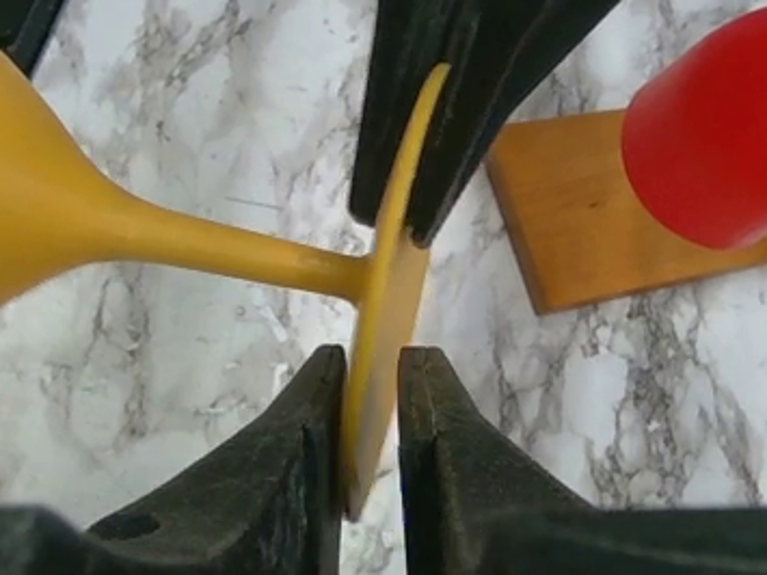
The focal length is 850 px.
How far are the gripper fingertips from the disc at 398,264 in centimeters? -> The gap is 1.9 cm.
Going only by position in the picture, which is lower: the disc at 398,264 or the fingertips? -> The fingertips are lower in the picture.
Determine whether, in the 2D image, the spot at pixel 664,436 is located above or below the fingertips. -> In the 2D image, the spot at pixel 664,436 is below the fingertips.
